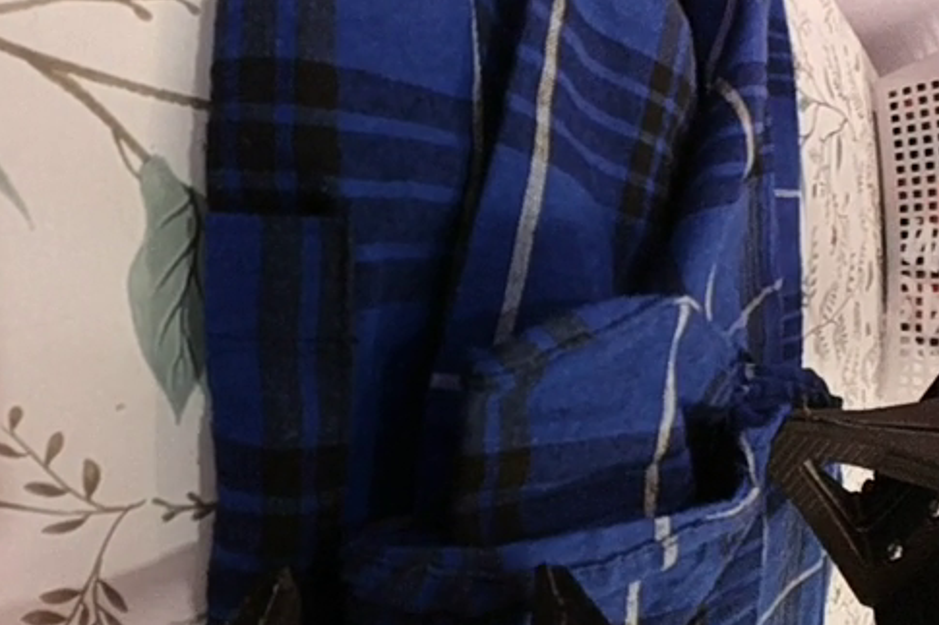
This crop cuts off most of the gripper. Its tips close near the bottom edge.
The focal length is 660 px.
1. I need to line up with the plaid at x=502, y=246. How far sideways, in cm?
right: 1.5cm
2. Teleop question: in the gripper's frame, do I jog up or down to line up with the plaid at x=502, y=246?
up
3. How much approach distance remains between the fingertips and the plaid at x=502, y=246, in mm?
46mm
